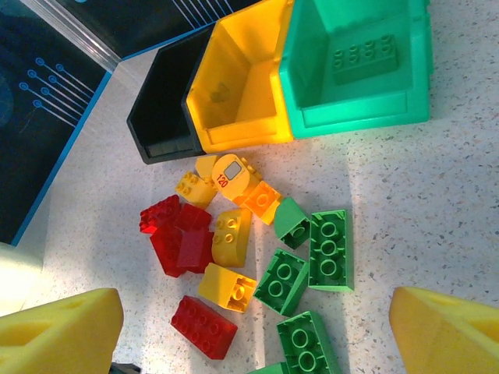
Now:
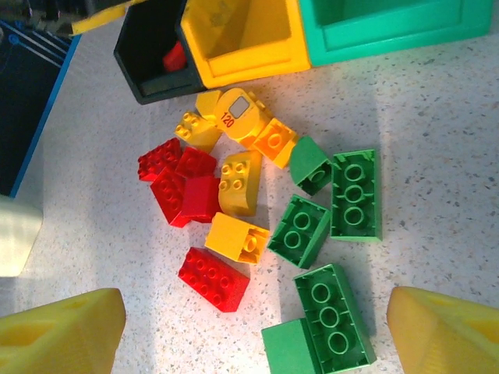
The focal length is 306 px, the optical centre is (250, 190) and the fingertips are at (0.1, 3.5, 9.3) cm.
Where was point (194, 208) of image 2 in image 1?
[189, 259]
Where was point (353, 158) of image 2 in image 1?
[328, 217]
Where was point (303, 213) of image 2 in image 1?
[285, 265]
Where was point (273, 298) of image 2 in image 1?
[258, 346]
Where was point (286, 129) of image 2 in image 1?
[272, 190]
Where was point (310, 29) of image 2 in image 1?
[292, 110]
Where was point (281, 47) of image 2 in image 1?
[269, 123]
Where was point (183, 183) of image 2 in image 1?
[180, 236]
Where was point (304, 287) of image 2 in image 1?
[285, 333]
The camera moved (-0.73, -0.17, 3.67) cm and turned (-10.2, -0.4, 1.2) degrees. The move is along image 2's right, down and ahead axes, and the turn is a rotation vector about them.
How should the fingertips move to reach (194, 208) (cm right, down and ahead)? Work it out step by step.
In image 1: (189, 259)
Lens distortion: small
Corrected for the turn = (189, 259) rotated by (10.2, 0.4, -1.2) degrees = (194, 205)
Parallax in y = 205 − 208 = -3 px, too small to triangulate
Depth by eye ≈ 28.3 cm
Right of the camera = (x − centre x) × depth ÷ focal length = (194 − 250) × 28.3 ÷ 306 = -5.2 cm
Down from the camera = (y − centre y) × depth ÷ focal length = (208 − 190) × 28.3 ÷ 306 = 1.7 cm
Offset = (right, down, depth) − fingertips = (-5.2, 1.7, 28.3) − (0.1, 3.5, 9.3) = (-5.3, -1.8, 19.0) cm
Between the fingers? no
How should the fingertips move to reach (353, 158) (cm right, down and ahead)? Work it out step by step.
In image 1: (328, 217)
Lens distortion: small
Corrected for the turn = (328, 217) rotated by (10.2, 0.4, -1.2) degrees = (330, 161)
Parallax in x = 330 − 353 = -23 px
Pixels from centre = 330 − 250 = 80 px
Depth = (focal length × move right − pixels from centre × move ahead) ÷ parallax = (306 × (-0.73) − 80 × 3.67) ÷ (-23) = (-223.38 − 293.6) ÷ (-23) = -516.98 ÷ (-23) = 22.5 cm
Right of the camera = (x − centre x) × depth ÷ focal length = (353 − 250) × 22.5 ÷ 306 = 7.6 cm
Down from the camera = (y − centre y) × depth ÷ focal length = (158 − 190) × 22.5 ÷ 306 = -2.4 cm
Offset = (right, down, depth) − fingertips = (7.6, -2.4, 22.5) − (0.1, 3.5, 9.3) = (7.5, -5.9, 13.2) cm
Between the fingers? no
